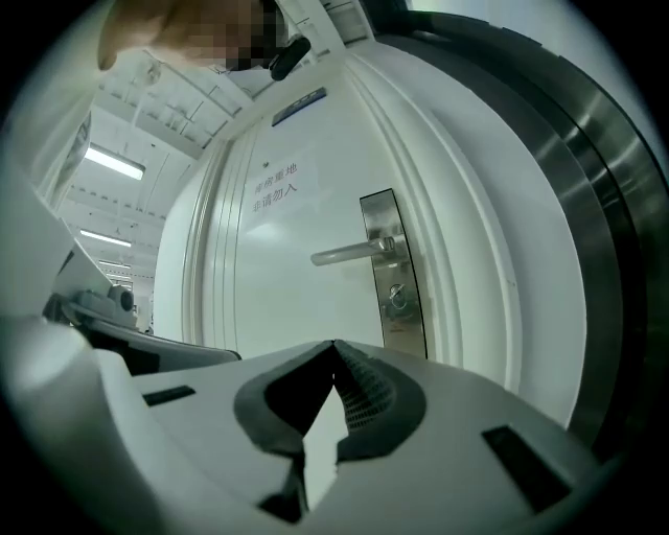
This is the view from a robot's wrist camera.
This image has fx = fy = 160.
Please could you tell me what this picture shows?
The picture shows a gripper in front of a closed white door that has a metal handle and a sign in red Chinese characters.
Straight-line distance, the red-lettered sign at (277, 185) to the lever at (351, 252)? No need to be exact. Use a full sentence.
The straight-line distance between the red-lettered sign at (277, 185) and the lever at (351, 252) is 372 mm.
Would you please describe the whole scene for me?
A wide-angle camera looks past a gripper with dark-tipped jaws toward a closed white door with a metal lever handle and a lock. A sign with red Chinese characters is on the door, with a small dark plaque above it. To the left, an indoor space with a white ceiling and long lit lamps stretches away, and part of a person with a blurred-out area shows at the top.
Let me know the depth of the red-lettered sign at (277, 185). No need to be exact. Use a full sentence.
The image puts the red-lettered sign at (277, 185) at a depth of 444 mm.
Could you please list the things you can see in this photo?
I can see a white door with a metal lever handle and lock plate, a paper sign with red lettering, a small plaque, ceiling lights, and gripper jaws.
Pick the nearer of the lock cylinder at (399, 299) and the spot at pixel (193, 308). Use a full sentence.
Comparing the lock cylinder at (399, 299) and the spot at pixel (193, 308), the smaller distance from the camera belongs to the lock cylinder at (399, 299).
